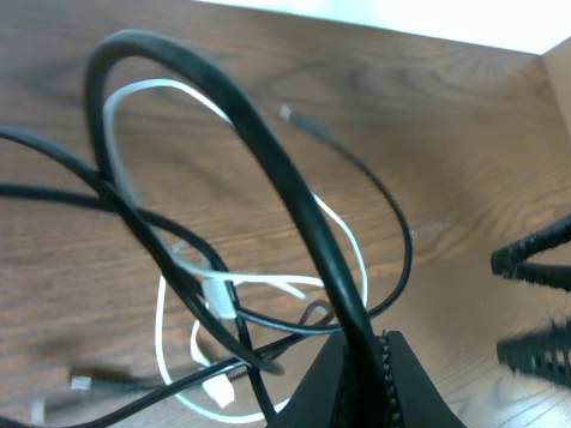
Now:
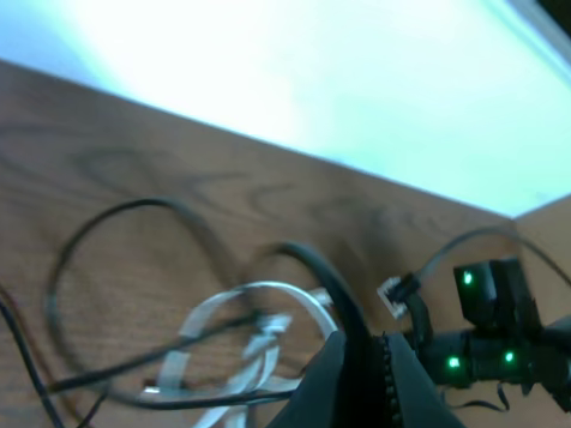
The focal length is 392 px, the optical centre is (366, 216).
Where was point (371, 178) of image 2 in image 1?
[340, 27]
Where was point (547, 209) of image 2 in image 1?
out of view
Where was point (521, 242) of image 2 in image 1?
[553, 84]
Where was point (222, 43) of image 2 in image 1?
out of view
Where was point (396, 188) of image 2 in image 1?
[379, 37]
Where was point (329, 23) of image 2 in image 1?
out of view
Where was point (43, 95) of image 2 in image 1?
out of view
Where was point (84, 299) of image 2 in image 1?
out of view
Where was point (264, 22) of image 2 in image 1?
out of view
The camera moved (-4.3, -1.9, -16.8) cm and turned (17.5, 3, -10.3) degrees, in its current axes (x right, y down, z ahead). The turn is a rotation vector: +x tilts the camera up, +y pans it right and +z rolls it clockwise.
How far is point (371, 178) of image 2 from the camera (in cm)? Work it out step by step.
Match in image 1: (340, 27)
Lens distortion: small
Without the rotation = (340, 27) rotated by (-17.5, -3, 10.3) degrees = (344, 155)
Parallax in x = 344 - 371 = -27 px
Pixels from centre = 344 - 366 = -22 px
Depth = (focal length * move right - pixels from centre * move ahead) / parallax = (392 * (-4.3) - (-22) * (-16.8)) / (-27) = (-1685.6 - 369.6) / (-27) = -2055.2 / (-27) = 76.1 cm
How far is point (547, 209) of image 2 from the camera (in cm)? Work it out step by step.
Match in image 1: out of view, so can't triangulate
Depth ~ 103.1 cm
